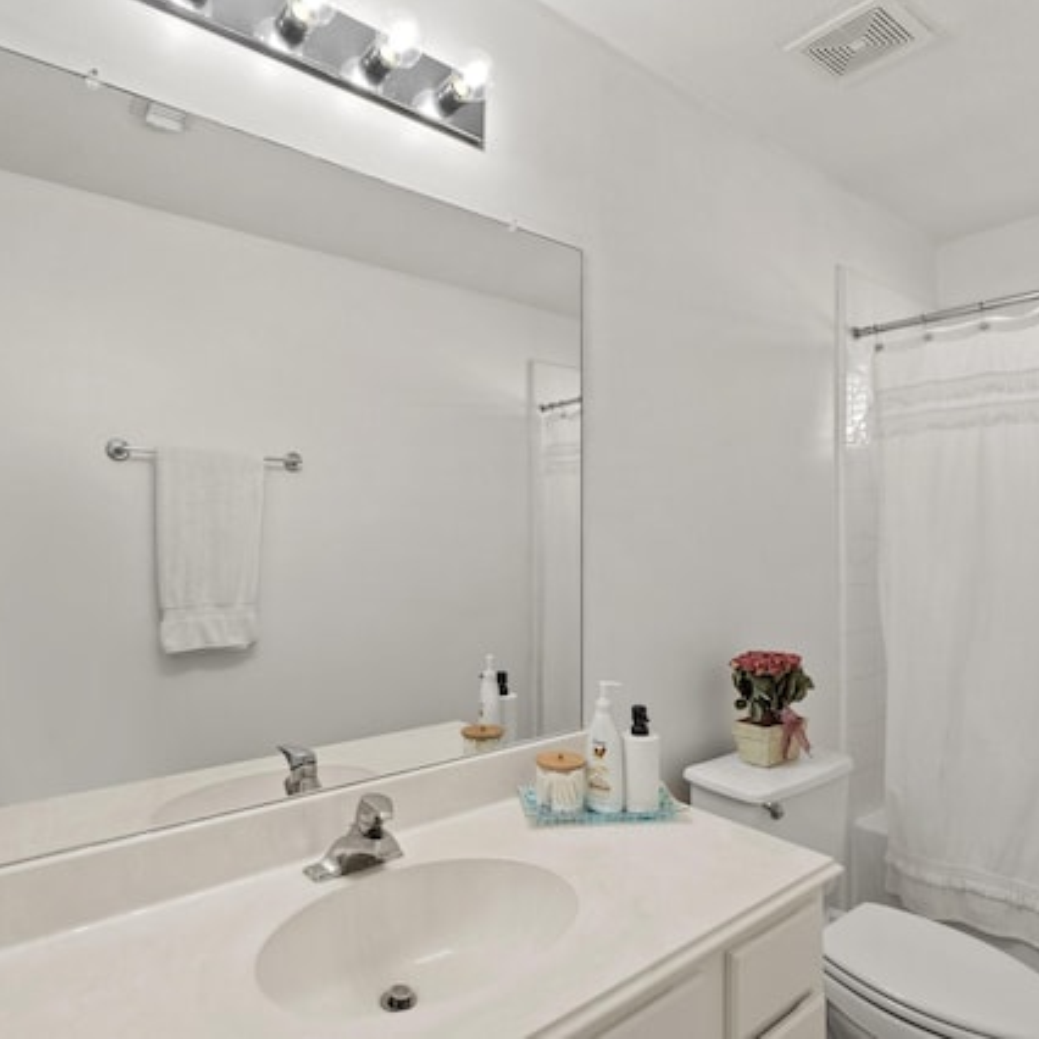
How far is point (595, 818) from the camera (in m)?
1.323
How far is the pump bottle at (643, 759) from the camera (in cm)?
134.9
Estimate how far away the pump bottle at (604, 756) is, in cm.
135.7
